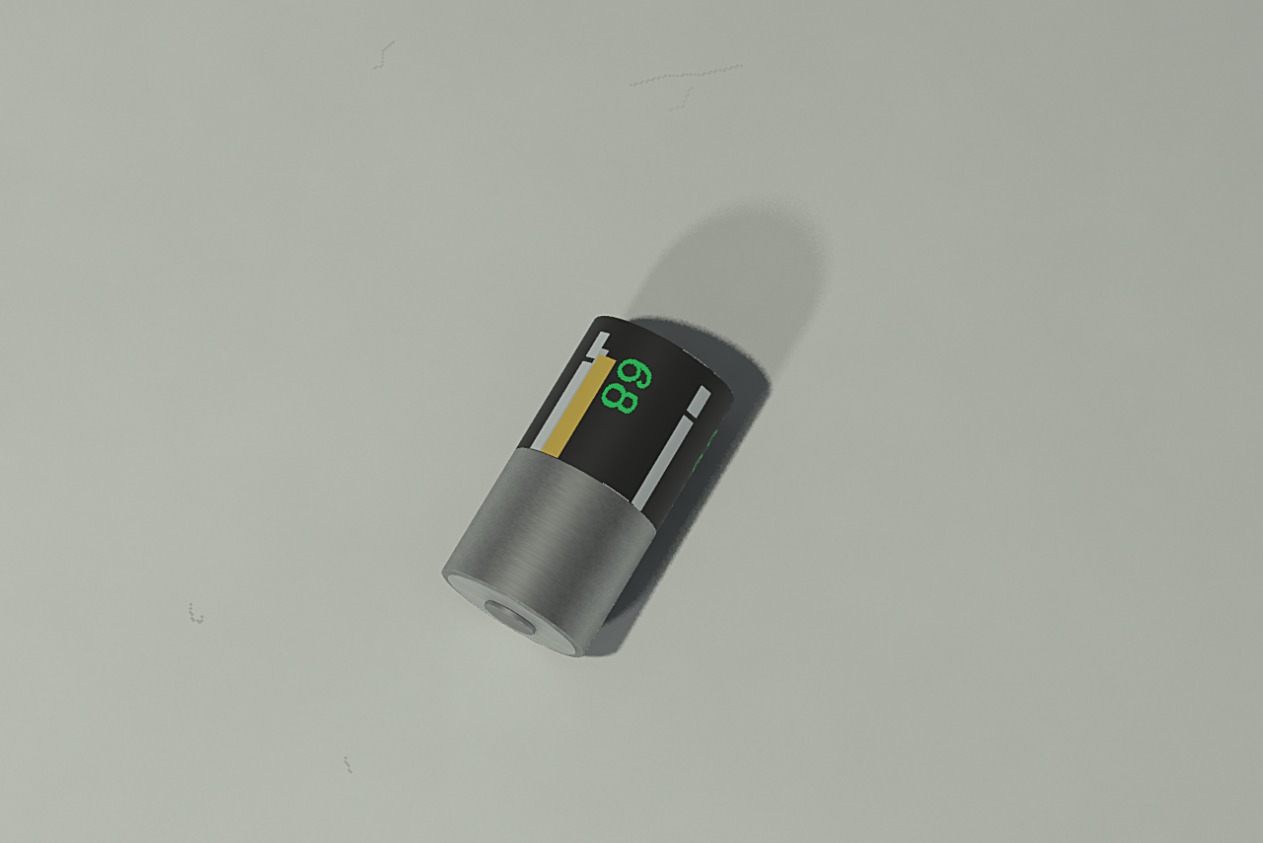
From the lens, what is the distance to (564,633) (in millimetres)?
783

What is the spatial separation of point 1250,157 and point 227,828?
25.4cm

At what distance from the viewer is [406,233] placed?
32.77 inches

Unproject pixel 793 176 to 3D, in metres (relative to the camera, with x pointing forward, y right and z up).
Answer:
(0.836, 0.034, 0.051)

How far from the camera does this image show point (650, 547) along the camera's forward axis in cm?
81.6

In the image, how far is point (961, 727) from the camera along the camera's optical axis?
2.647 ft

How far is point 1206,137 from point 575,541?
165mm

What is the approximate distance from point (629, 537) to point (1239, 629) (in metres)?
0.128

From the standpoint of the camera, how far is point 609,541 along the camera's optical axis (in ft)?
2.579

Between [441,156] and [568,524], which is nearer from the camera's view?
[568,524]

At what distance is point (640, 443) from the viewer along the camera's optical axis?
2.587 ft

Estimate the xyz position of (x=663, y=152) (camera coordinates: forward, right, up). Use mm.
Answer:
(837, 7, 56)

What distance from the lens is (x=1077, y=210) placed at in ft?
2.737

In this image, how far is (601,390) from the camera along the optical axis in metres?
0.791

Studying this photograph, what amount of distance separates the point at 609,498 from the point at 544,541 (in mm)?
16

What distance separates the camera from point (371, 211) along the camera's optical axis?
833mm

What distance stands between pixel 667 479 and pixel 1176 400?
11.1 cm

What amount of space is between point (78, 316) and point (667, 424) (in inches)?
5.08

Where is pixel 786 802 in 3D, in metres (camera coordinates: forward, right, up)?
(0.803, 0.031, -0.076)
